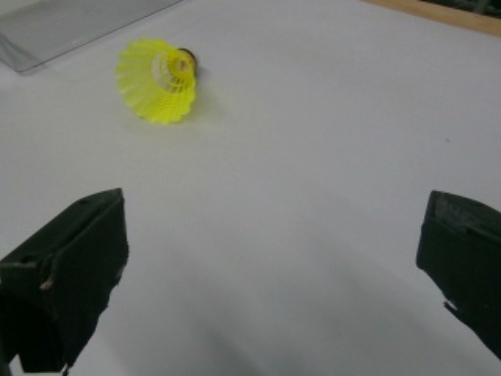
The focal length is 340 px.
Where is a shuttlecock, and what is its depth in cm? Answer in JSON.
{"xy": [155, 66], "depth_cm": 27.4}
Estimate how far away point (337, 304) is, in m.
0.17
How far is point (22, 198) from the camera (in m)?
0.23
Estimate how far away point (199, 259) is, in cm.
19.5
